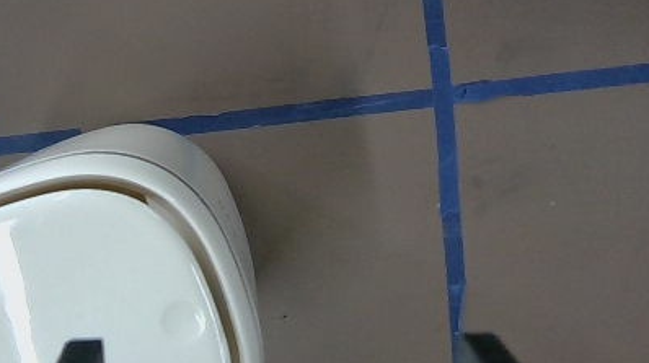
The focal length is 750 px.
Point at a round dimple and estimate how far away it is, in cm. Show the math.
Location: (183, 323)
Opposite edges: (162, 321), (204, 321)
Size in the image = 204 - 162 = 42 px
Physical size ~ 1.5 cm
Distance from the camera = focal length * physical size / size in the image = 750 * 1.5 / 42 = 26.8 cm
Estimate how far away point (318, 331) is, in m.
0.407
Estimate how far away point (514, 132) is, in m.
0.392
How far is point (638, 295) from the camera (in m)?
0.399
